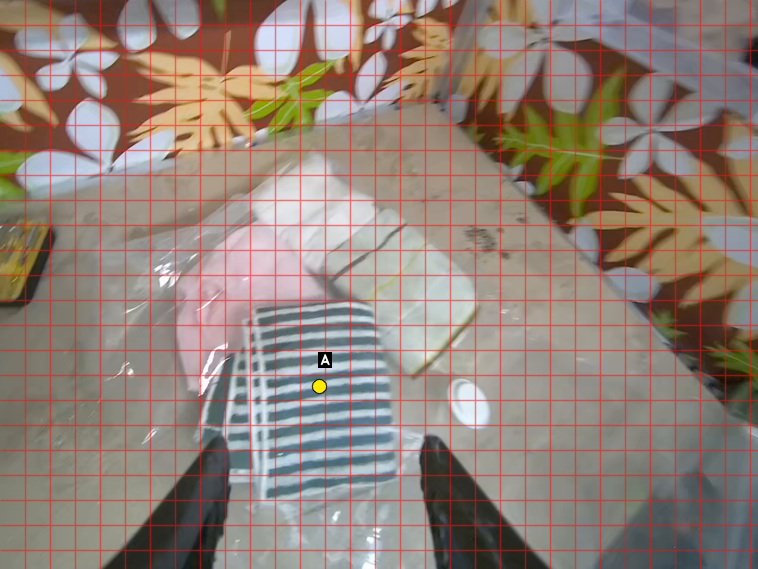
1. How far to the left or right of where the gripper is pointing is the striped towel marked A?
Left: 0.9 centimetres.
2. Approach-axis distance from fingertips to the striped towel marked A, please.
20.4 centimetres.
